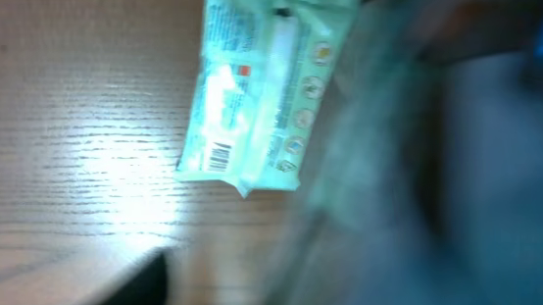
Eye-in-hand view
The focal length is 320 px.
sideways offset of the tissue packet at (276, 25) from fingertips:
0.6 cm right
EE vertical move in image to aim at the tissue packet:
up
estimated depth of the tissue packet:
15.8 cm
